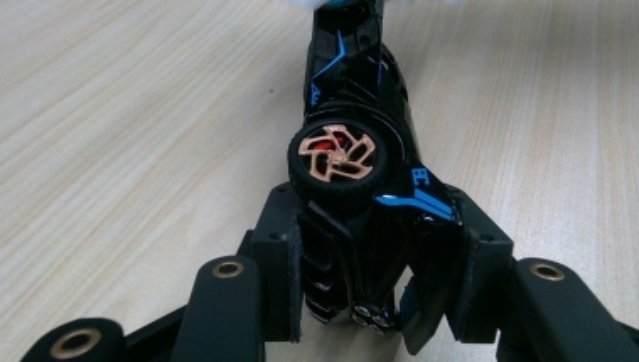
In this image, the depth of the black toy car at pixel (354,142) is roughly 3 inches.
In this image, the depth of pixel (107,127) is roughly 7 inches.
In this image, the depth of pixel (236,196) is roughly 6 inches.
In this image, the depth of pixel (80,256) is roughly 6 inches.
In this image, the depth of pixel (545,26) is roughly 9 inches.
In this image, the depth of pixel (614,157) is roughly 6 inches.
